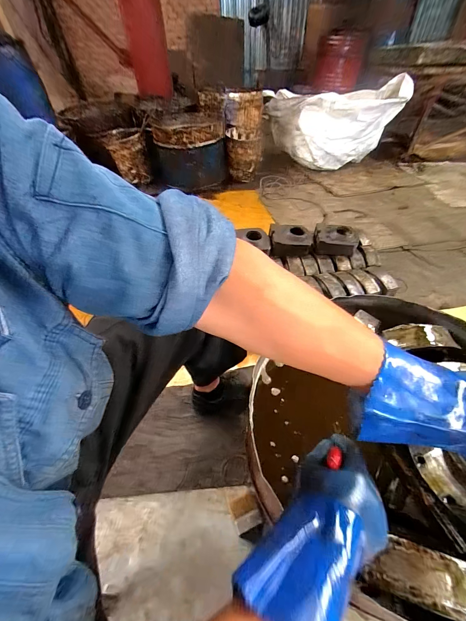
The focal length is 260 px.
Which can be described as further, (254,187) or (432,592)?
(254,187)

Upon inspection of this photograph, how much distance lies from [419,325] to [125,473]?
34.85 inches

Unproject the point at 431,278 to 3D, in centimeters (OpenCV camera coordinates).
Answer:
(108.5, -17.4, 141.0)

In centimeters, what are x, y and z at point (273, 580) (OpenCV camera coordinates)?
(3.4, 22.0, 21.5)

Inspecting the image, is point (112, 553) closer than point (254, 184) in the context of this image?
Yes

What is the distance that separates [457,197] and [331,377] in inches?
107.51

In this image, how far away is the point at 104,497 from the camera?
74.0 cm

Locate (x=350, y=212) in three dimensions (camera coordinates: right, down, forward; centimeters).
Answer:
(88.2, -74.0, 194.7)

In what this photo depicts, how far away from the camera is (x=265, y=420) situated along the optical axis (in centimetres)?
54.9

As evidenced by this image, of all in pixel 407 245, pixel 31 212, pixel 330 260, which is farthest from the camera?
pixel 407 245

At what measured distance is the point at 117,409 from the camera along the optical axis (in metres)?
0.48

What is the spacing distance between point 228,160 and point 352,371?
2.37 metres

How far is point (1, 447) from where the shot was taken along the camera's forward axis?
19.8cm

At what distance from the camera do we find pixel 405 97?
1.99m

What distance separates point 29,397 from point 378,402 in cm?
30.4

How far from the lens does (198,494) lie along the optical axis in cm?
72.7

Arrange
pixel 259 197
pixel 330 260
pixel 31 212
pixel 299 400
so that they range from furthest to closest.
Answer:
pixel 259 197 > pixel 330 260 > pixel 299 400 > pixel 31 212

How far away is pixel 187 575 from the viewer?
621 millimetres

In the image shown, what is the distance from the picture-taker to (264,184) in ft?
7.50

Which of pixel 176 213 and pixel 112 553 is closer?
pixel 176 213

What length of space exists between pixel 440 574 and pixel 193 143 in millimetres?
2483

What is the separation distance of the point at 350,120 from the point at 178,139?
142.0 cm

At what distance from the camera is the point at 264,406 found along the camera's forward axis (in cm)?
56.7
